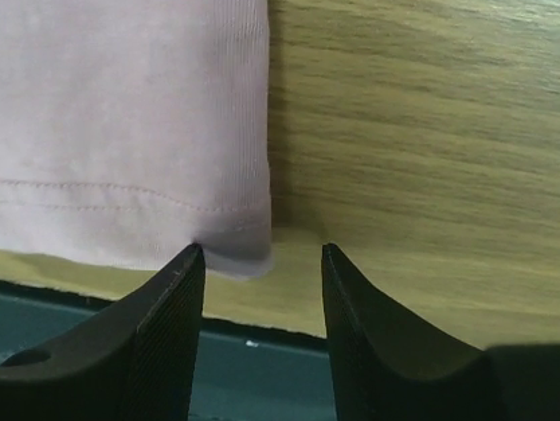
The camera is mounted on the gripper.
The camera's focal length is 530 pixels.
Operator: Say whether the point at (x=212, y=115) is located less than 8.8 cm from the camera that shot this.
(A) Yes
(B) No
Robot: B
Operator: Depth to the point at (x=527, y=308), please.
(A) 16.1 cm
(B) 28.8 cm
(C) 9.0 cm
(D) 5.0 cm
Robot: A
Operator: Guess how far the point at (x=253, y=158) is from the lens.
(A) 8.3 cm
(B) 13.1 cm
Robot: B
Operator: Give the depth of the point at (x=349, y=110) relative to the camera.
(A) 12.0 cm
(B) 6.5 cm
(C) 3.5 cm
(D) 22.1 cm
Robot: A
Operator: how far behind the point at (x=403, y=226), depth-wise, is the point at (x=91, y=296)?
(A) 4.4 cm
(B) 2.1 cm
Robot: A
